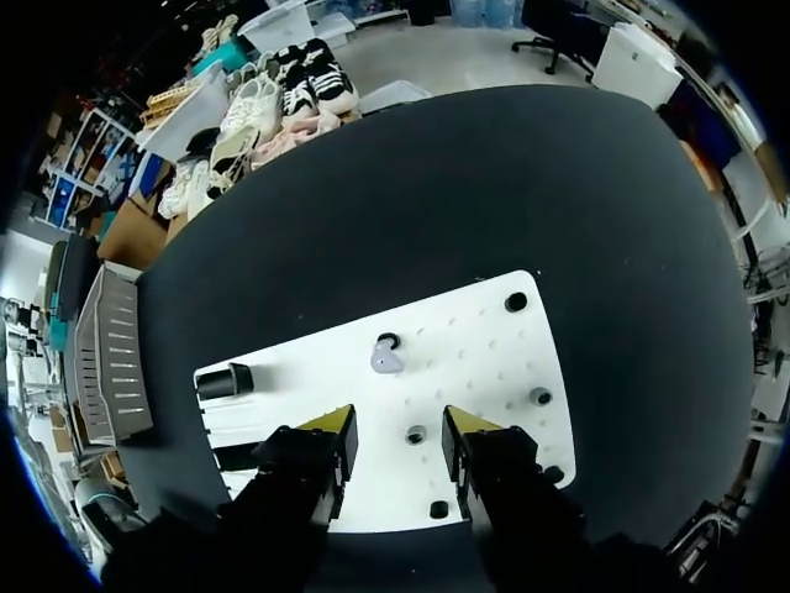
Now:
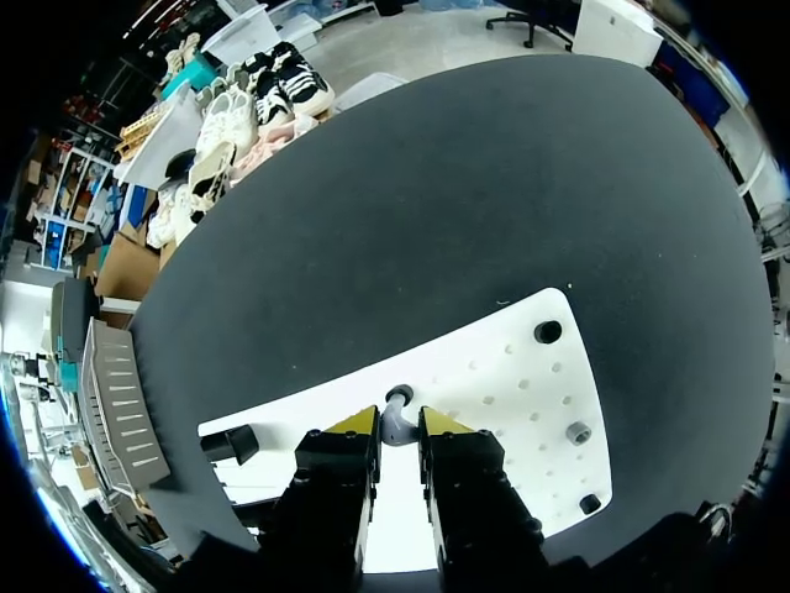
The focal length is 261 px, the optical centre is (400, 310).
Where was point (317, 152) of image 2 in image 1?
[343, 145]
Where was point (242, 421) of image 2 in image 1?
[243, 362]
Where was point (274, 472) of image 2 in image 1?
[265, 413]
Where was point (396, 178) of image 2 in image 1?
[406, 174]
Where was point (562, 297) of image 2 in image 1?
[530, 278]
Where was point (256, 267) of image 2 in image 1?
[277, 232]
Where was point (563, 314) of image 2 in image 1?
[530, 291]
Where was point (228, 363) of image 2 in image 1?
[237, 313]
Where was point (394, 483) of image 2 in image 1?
[372, 428]
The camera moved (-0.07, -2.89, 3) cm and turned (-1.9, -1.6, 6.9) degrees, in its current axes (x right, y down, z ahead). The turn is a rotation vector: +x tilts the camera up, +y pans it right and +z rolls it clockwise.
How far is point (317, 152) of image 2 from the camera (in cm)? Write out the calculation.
Match in image 1: (343, 145)
Lens distortion: too large to triangulate
Estimated depth: about 16.8 cm
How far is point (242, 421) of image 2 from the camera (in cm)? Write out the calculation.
Match in image 1: (243, 362)
Lens distortion: too large to triangulate
Estimated depth: about 15.4 cm
